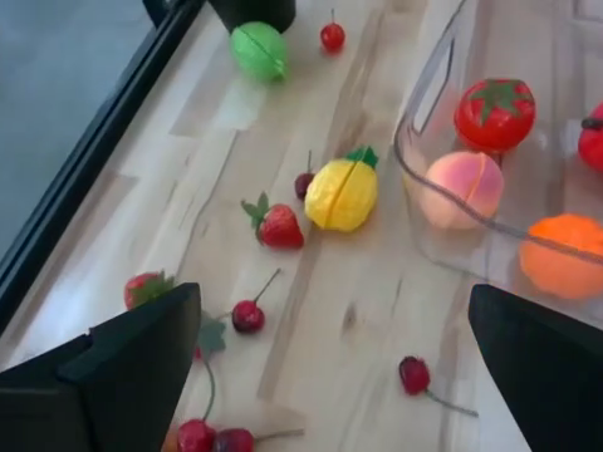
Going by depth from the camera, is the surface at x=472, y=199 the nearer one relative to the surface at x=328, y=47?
Yes.

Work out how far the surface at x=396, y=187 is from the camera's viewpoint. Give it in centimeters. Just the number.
32.4

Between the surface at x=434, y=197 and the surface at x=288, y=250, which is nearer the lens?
surface at x=434, y=197

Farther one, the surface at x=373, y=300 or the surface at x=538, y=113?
surface at x=538, y=113

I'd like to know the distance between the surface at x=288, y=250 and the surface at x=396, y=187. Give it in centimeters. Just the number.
9.9

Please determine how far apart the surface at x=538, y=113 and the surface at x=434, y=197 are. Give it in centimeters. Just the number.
14.4

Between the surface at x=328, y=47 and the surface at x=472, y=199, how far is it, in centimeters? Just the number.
23.5

